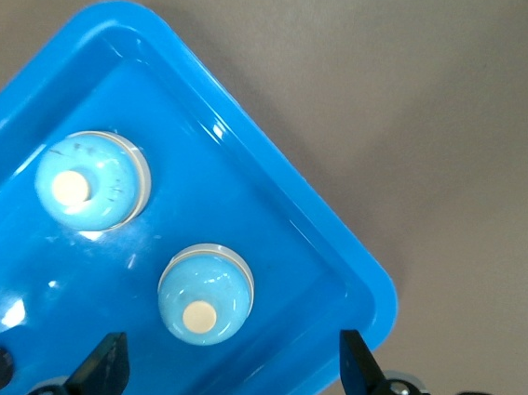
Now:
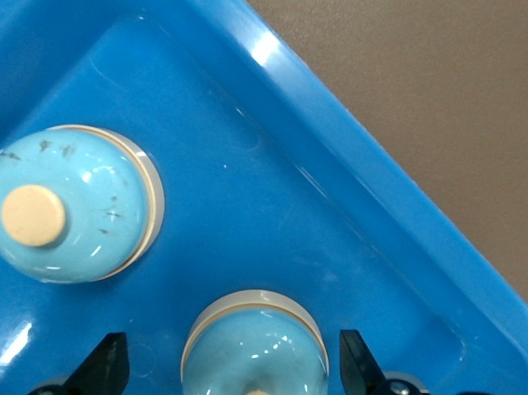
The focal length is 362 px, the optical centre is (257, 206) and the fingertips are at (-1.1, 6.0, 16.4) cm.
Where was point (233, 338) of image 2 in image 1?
[192, 270]
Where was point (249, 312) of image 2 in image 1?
[205, 256]
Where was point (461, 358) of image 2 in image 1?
[345, 294]
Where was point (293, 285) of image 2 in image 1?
[238, 243]
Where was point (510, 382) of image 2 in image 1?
[366, 308]
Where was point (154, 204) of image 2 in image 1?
[143, 183]
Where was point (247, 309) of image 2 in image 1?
[205, 254]
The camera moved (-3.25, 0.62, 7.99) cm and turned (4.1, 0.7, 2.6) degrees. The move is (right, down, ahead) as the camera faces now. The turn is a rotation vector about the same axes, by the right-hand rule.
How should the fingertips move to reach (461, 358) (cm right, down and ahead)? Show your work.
Same point in image 1: (345, 294)
Lens distortion: small
With the camera's turn undone = (345, 294) rotated by (-4.1, -0.7, -2.6) degrees = (347, 318)
Shift in x = 347 − 461 = -114 px
Pixels from centre = 347 − 257 = 90 px
Depth = (focal length × move right − pixels from centre × move ahead) / shift = (362 × (-3.25) − 90 × 7.99) / (-114) = (-1176.5 − 719.1) / (-114) = -1895.6 / (-114) = 16.6 cm
Right of the camera ≈ 9.5 cm
Down from the camera ≈ 7.1 cm
From the fingertips = (right, down, depth) − fingertips = (9.5, 7.1, 16.6) − (-1.1, 6.0, 16.4) = (10.6, 1.1, 0.2) cm
Would the fingertips close on that exact spot? no
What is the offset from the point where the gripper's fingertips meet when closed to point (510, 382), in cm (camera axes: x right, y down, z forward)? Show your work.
Same point in image 1: (366, 308)
Lens distortion: small
With the camera's turn undone = (366, 308) rotated by (-4.1, -0.7, -2.6) degrees = (369, 331)
Shift in x = 369 − 510 = -141 px
Pixels from centre = 369 − 257 = 112 px
Depth = (focal length × move right − pixels from centre × move ahead) / shift = (362 × (-3.25) − 112 × 7.99) / (-141) = (-1176.5 − 894.88) / (-141) = -2071.38 / (-141) = 14.7 cm
Right of the camera ≈ 10.4 cm
Down from the camera ≈ 7.3 cm
From the fingertips = (right, down, depth) − fingertips = (10.4, 7.3, 14.7) − (-1.1, 6.0, 16.4) = (11.5, 1.3, -1.7) cm
Would the fingertips close on that exact spot? no
